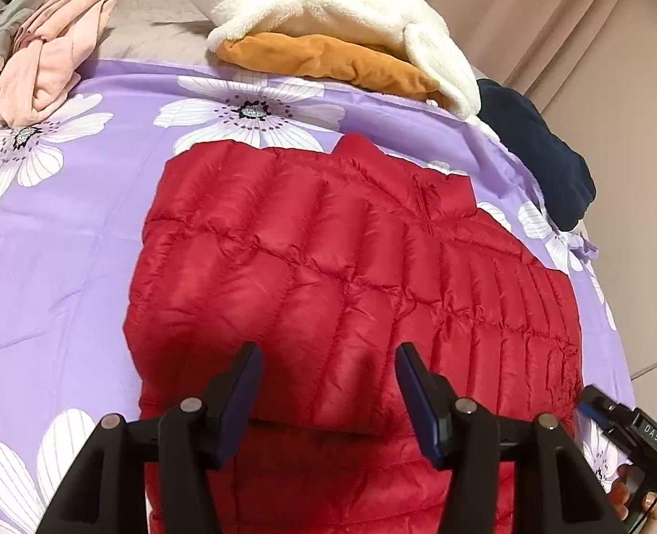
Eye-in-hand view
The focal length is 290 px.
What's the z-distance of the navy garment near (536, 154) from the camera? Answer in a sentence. The navy garment near (536, 154) lies at roughly 409 mm from the camera.
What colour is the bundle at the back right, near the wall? It's dark navy blue.
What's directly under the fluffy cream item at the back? A mustard-orange piece of fabric is under it.
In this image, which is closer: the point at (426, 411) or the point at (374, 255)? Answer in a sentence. Between the point at (426, 411) and the point at (374, 255), the one closer to the camera is the point at (426, 411).
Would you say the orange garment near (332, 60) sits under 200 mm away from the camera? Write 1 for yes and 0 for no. 0
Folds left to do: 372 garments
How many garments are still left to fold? 372 garments
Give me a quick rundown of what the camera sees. A red quilted puffer garment is laid out on a purple floral sheet, with black gripper jaws in front of it. Other clothes or fabrics in pink, cream, mustard and navy sit toward the back. Part of another black gripper and some fingers show at the right edge.
